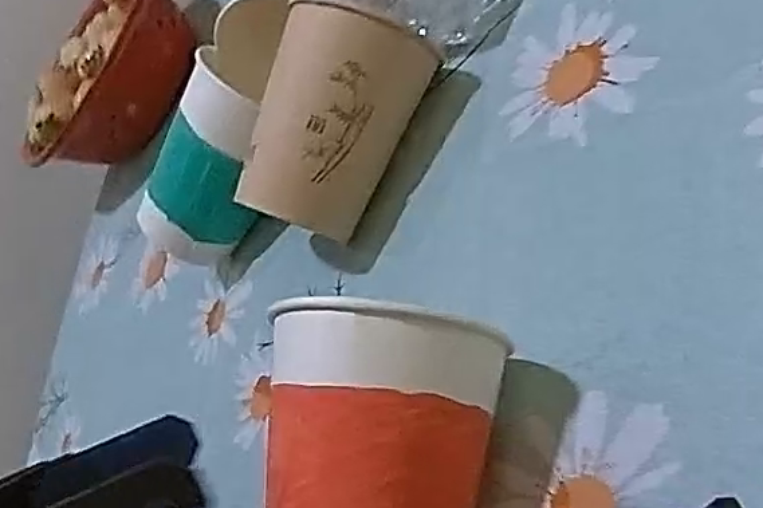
A rangefinder aimed at the orange-banded cup @ 381,393 accidentally measured the tan cup @ 351,73 instead. Is the resulting reading for the orange-banded cup @ 381,393 too high or too low?
[A] too high
[B] too low

A

A shout from the camera bounces off each object. Which of the orange-banded cup @ 381,393 or the tan cup @ 351,73 sends its echo back quicker?
[A] the orange-banded cup
[B] the tan cup

A

